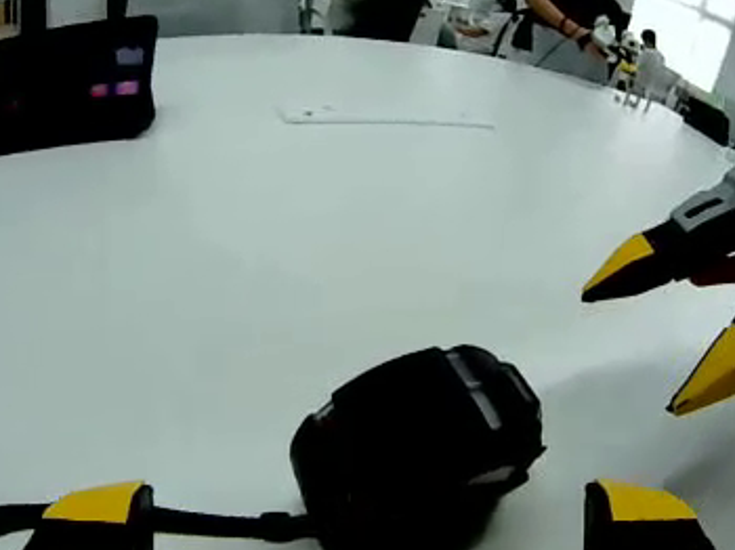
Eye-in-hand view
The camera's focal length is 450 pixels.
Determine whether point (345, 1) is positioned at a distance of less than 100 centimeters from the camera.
no
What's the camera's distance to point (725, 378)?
13.1 centimeters
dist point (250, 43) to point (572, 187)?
73.1 centimeters
